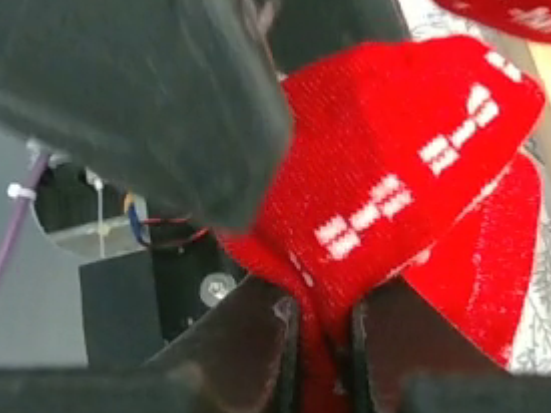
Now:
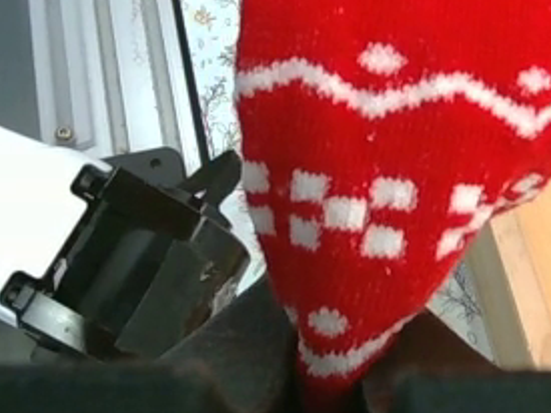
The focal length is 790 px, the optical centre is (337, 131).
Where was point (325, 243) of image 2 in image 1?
moved
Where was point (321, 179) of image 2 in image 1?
moved
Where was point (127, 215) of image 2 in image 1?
moved
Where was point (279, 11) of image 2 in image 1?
moved
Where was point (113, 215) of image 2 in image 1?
moved
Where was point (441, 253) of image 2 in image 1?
moved
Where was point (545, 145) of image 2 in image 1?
moved
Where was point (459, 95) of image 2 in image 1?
moved
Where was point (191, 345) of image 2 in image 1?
on the gripper
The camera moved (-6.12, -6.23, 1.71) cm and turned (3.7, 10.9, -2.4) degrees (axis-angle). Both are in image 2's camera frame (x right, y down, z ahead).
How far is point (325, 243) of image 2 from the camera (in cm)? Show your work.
Same point in image 1: it moved, so can't triangulate
Estimated depth: about 7.5 cm
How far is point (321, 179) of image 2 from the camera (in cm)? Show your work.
Same point in image 1: it moved, so can't triangulate
Estimated depth: about 7.4 cm
